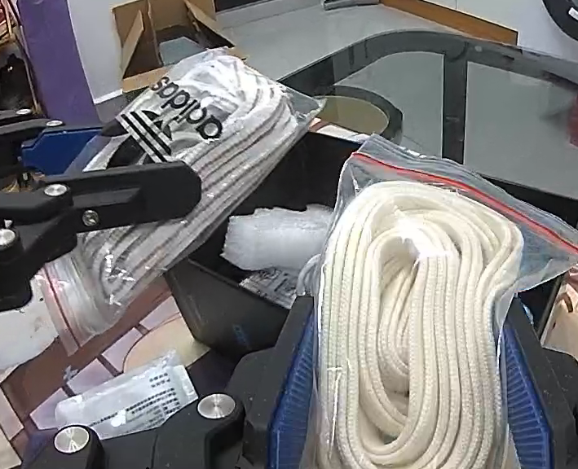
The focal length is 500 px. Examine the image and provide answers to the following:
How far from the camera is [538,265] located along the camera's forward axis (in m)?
0.12

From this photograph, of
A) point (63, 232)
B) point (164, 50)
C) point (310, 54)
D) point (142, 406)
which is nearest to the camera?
point (63, 232)

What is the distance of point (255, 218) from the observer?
0.24 meters

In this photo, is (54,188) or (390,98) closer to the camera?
(54,188)

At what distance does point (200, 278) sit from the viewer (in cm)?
22.2

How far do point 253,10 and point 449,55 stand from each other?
6.176 feet

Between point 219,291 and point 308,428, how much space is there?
0.384 ft

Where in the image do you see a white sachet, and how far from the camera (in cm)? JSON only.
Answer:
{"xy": [131, 394], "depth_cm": 25.1}

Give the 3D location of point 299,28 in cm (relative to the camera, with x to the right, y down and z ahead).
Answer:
(2.0, -90.1, 208.6)

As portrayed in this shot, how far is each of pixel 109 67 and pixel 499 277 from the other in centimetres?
161.2

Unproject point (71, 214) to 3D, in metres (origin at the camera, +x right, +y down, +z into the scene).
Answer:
(-0.065, -0.004, 0.138)

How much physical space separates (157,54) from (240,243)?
48.44 inches

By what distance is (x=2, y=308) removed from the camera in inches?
4.49

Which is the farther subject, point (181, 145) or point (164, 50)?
point (164, 50)

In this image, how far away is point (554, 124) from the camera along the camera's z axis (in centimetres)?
49.1

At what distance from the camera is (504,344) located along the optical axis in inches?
3.83

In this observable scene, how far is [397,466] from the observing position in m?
0.10

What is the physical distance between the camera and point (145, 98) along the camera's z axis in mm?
188

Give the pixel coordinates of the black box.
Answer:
(566,211)
